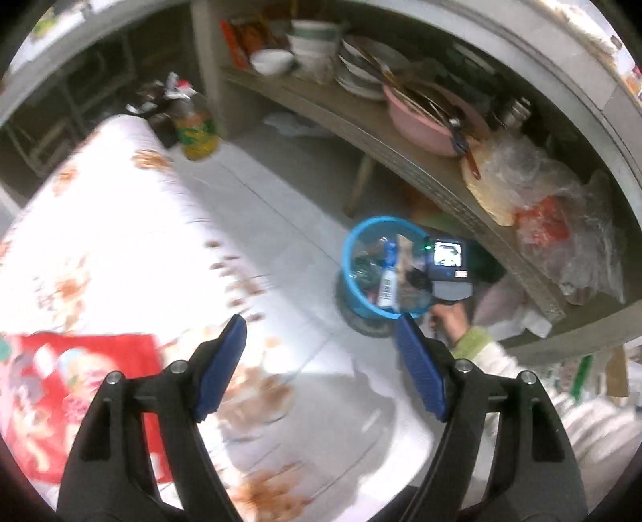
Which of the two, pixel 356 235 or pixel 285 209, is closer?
pixel 356 235

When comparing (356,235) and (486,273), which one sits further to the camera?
(486,273)

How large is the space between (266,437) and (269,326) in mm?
100

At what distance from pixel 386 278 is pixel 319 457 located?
440 mm

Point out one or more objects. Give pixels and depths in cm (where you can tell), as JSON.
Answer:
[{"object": "red wrapper", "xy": [80, 401]}, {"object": "oil bottle", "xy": [196, 129], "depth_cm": 75.2}, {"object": "flowered tablecloth", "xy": [120, 241], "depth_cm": 21.9}, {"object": "blue basket", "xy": [353, 257], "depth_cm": 55.7}]

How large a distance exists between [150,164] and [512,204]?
64.2 cm

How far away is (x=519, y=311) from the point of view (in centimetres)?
52.7

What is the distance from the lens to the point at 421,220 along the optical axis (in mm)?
703

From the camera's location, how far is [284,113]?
987 millimetres

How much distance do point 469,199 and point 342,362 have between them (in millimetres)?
435

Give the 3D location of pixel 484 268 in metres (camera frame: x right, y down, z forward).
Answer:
(0.579, 0.044, 0.747)

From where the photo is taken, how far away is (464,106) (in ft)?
1.592

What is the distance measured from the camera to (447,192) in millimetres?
459

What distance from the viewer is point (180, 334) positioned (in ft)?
0.621

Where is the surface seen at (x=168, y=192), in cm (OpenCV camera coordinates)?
(-19.7, -8.1, 26.3)

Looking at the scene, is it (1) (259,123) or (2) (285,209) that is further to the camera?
(1) (259,123)

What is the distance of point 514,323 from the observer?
1.764 feet

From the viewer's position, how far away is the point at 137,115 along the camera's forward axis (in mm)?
652
